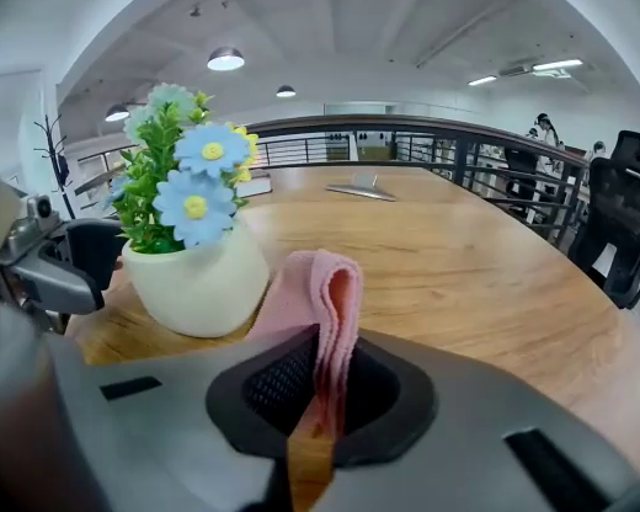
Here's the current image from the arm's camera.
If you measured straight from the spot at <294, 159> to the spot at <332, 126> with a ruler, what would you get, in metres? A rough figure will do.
Approximately 5.77 metres.
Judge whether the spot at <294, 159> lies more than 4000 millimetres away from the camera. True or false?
true
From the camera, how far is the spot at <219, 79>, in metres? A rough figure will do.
That's 3.67 metres.
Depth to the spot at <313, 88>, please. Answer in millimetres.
Approximately 4249 millimetres.
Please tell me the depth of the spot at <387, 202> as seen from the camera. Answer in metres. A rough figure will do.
Looks like 0.37 metres.
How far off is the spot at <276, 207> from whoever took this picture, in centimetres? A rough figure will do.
Somewhere near 38 centimetres.
